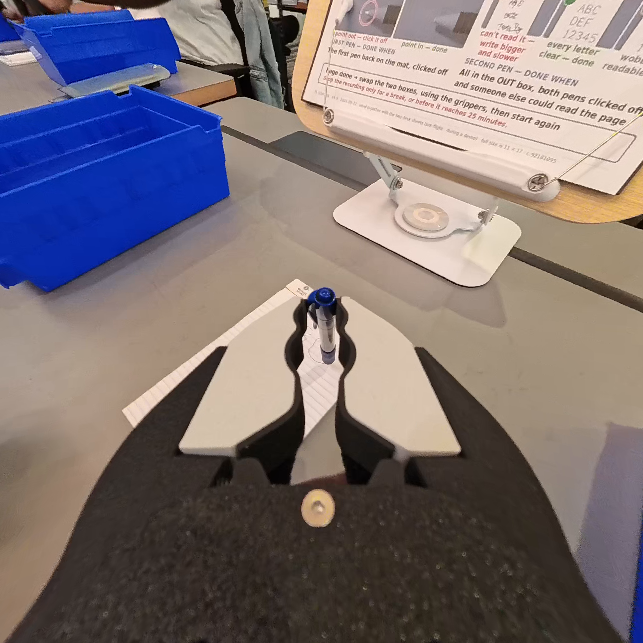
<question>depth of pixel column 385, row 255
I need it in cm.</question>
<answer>It's 34.4cm away.</answer>
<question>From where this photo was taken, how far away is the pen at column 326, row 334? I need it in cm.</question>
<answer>Roughly 15.3cm.</answer>
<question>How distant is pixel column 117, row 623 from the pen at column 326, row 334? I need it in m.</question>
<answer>Roughly 0.125m.</answer>
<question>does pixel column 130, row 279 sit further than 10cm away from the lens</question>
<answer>Yes</answer>
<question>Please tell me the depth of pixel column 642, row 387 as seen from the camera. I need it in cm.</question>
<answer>That's 24.1cm.</answer>
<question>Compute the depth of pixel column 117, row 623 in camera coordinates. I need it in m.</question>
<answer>Pixel column 117, row 623 sits about 0.037m away.</answer>
